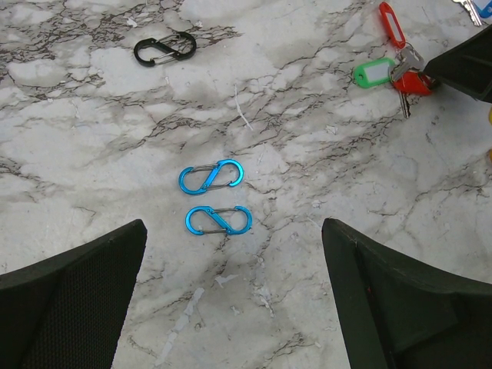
### If the small blue metal S-shaped clip at (216, 168) were slid to the green tag at (370, 74), which way would it move in the image, down or up?
Up.

### Reply with right or left: which side of the small blue metal S-shaped clip at (216, 168) is the red clip at (413, 84) on in the image?
Right.

### right or left: to end up in the horizontal centre of the frame, which way does the green tag at (370, 74) move?
Left.

### On the image's horizontal axis, does the black clip at (181, 38) fall left or right of the green tag at (370, 74)?
Left.

### Vertical direction only, in the image: which way is the black clip at (181, 38) from the small blue metal S-shaped clip at (216, 168), up or down?
Up.

### If someone slid the small blue metal S-shaped clip at (216, 168) over to the red clip at (413, 84), would it travel up or down in the frame?
Up.

